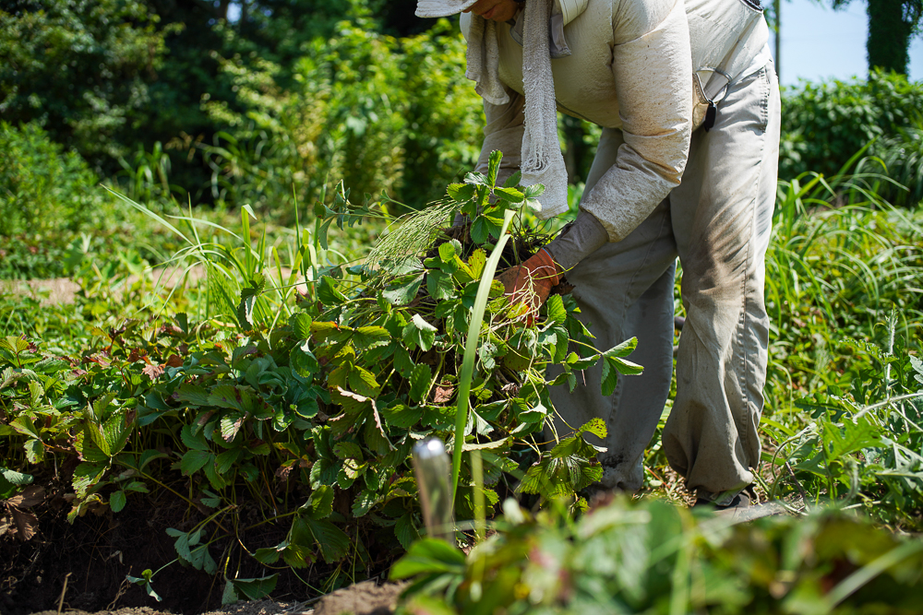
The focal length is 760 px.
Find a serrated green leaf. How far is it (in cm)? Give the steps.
Pixel: (428, 560)
Edges: (391, 566), (463, 553)
Apparent span = sqrt((463 - 391)^2 + (566 - 553)^2) = 73 px
Actual span ≈ 8.5 cm
Depth = focal length * actual span / apparent span = 760 * 8.5 / 73 = 88.5 cm
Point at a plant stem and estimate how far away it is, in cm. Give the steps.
Pixel: (472, 353)
Edges: (452, 505), (508, 209)
Apparent span = sqrt((508 - 452)^2 + (505 - 209)^2) = 301 px
Actual span ≈ 49.7 cm
Depth = focal length * actual span / apparent span = 760 * 49.7 / 301 = 125.5 cm
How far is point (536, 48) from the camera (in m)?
1.796
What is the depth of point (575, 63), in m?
1.835
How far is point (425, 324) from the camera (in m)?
1.466
